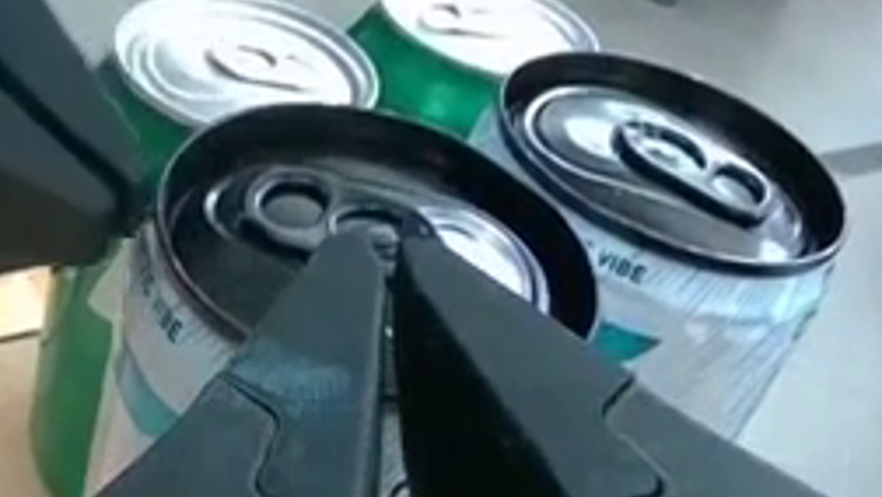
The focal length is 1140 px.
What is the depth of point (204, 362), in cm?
12.0
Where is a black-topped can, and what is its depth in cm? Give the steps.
Pixel: (701, 201)
Endpoints: (488, 116), (809, 316)
Span in pixels = √((809 - 488)² + (316 - 116)²) = 378 px
Real span ≈ 5.2 cm
Distance from the camera = focal length × real span / span in pixels = 1140 × 5.2 / 378 = 15.7 cm
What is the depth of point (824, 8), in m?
3.343
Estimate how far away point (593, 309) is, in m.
0.129
